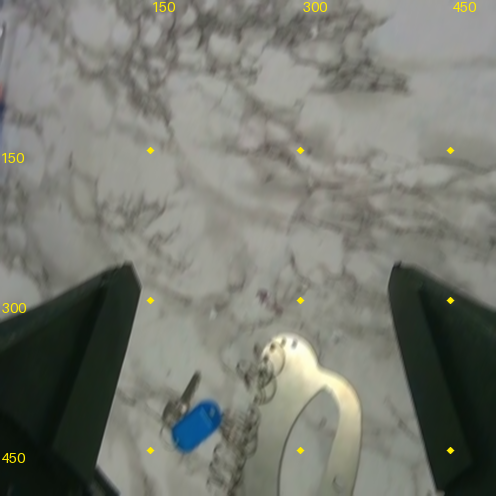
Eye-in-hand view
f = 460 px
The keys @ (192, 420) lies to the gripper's left.
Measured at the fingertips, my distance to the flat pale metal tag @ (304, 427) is 196 mm.
